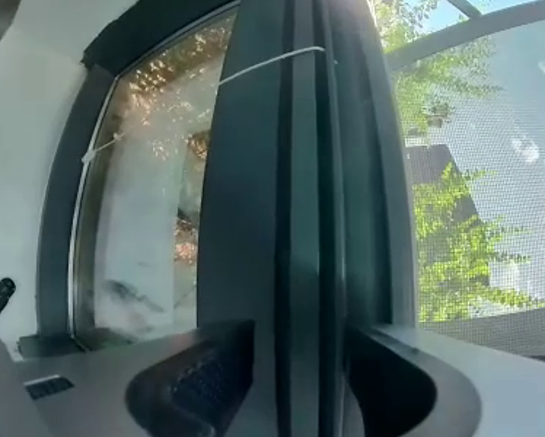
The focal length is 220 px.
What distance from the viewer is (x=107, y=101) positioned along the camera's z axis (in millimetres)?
517

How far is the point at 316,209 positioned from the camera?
4.21 inches

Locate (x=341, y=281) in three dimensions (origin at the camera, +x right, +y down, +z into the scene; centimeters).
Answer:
(3.3, 3.1, 10.1)

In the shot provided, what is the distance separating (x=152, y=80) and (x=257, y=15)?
0.426 meters

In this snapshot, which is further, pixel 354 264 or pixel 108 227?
pixel 108 227

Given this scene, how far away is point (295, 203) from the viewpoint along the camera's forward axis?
0.110 m

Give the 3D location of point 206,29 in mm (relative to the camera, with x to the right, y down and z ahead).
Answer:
(-154, -400, 383)

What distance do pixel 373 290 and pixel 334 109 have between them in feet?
0.321

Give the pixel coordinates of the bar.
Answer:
(290,210)

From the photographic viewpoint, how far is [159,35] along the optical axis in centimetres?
41.5

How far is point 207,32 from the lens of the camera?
0.380 meters

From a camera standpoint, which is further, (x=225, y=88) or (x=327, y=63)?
(x=225, y=88)

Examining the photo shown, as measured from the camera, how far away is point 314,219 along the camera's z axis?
10.7 centimetres

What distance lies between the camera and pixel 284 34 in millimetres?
131

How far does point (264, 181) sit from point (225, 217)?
0.033 meters

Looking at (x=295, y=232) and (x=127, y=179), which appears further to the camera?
(x=127, y=179)

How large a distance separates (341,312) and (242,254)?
61 millimetres

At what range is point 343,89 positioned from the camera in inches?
4.43
